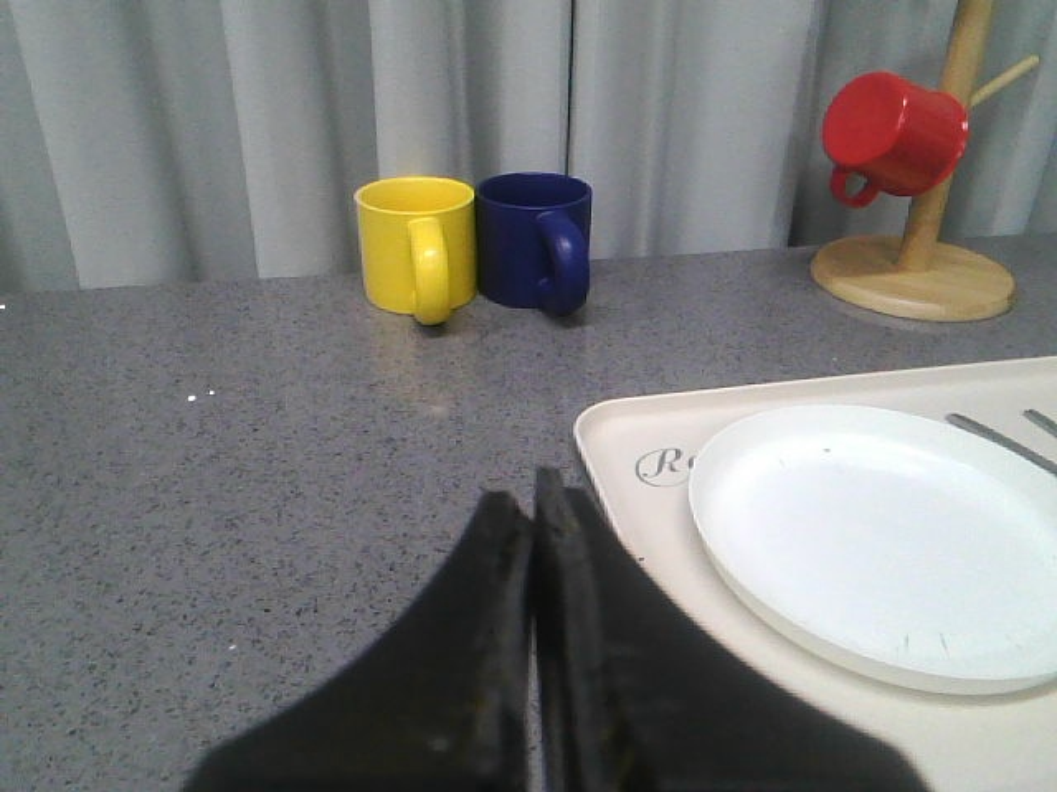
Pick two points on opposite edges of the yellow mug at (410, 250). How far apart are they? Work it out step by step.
Actual size: about 8.3 cm
Endpoints: (362, 252), (474, 248)
Size in pixels = sqrt((474 - 362)^2 + (252 - 248)^2) = 112 px
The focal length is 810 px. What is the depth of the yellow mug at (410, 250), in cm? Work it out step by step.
Depth = focal length * actual size / size in pixels = 810 * 8.3 / 112 = 60.0 cm
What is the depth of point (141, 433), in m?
0.467
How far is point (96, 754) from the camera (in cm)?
29.1
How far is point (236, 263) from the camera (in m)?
0.680
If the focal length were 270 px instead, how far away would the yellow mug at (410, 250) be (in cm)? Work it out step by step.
Depth = focal length * actual size / size in pixels = 270 * 8.3 / 112 = 20.0 cm
